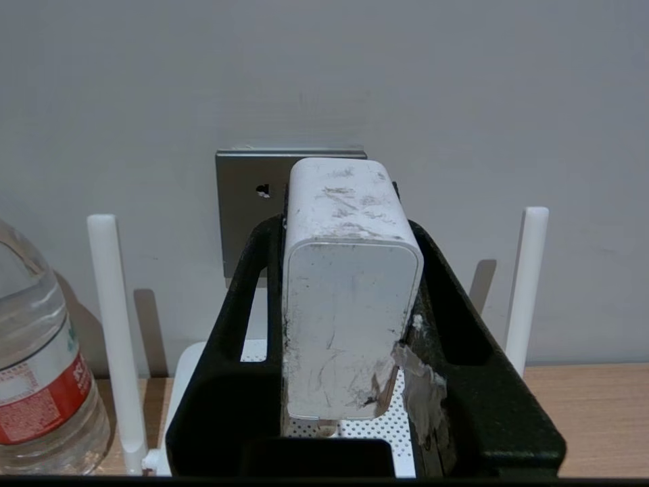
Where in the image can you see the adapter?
(349, 298)

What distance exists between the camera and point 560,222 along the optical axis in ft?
1.024

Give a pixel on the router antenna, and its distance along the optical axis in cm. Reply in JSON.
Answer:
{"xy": [113, 324], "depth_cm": 22.2}

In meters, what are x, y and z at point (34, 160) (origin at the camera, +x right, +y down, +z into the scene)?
(-0.165, -0.047, 0.238)

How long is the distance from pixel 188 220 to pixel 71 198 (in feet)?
0.228

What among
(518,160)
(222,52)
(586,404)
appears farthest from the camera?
(586,404)

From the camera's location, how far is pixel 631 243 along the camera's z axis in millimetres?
330

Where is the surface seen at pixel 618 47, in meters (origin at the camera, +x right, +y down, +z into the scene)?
(0.169, -0.113, 0.261)

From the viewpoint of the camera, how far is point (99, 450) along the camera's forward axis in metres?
0.271

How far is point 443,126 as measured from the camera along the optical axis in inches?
10.34

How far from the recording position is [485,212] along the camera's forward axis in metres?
0.293

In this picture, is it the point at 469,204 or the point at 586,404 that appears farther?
the point at 586,404

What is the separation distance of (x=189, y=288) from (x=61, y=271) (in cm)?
8.4

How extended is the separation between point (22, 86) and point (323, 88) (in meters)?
0.159

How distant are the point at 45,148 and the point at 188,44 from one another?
10.0 cm

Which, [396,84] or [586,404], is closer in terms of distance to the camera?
[396,84]

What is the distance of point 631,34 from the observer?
25.9cm

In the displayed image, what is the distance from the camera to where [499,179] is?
284 millimetres

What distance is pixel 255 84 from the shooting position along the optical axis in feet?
0.778

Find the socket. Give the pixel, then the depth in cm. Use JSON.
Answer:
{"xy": [247, 196], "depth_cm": 25.6}
